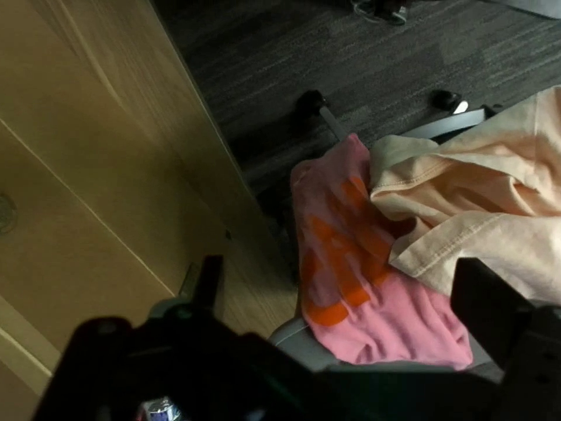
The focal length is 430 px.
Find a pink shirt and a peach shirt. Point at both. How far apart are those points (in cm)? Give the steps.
Pink shirt: at (397, 321), depth ~ 33.0 cm
Peach shirt: at (543, 193), depth ~ 28.6 cm
Gap in the image plane ~ 12.8 cm
Depth gap = 33.0 - 28.6 = 4.4 cm
Straight-line distance = sqrt(gap in the image plane**2 + depth gap**2) = sqrt(12.8**2 + 4.4**2) = 13.5 cm
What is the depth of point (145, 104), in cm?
63.8
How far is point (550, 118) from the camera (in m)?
0.304
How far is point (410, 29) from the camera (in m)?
1.288
